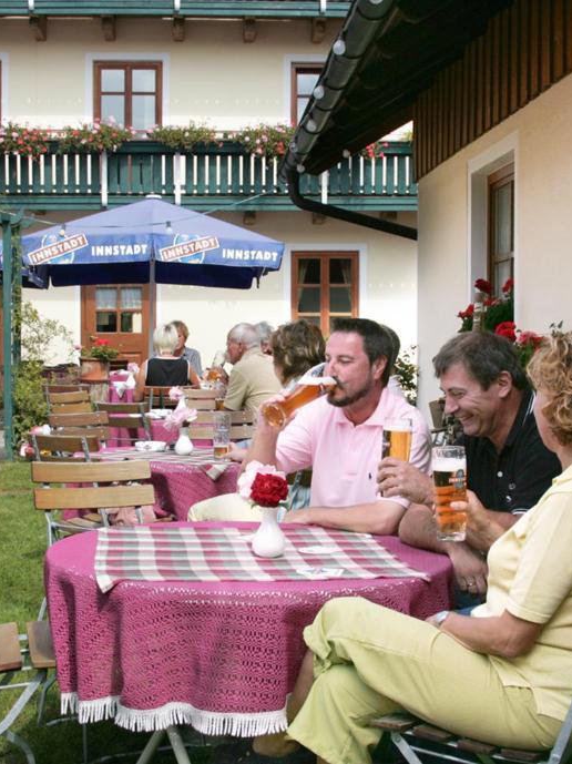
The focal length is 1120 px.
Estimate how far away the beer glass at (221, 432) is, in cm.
581.6
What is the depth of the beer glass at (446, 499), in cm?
295.3
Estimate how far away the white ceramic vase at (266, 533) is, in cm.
329.9
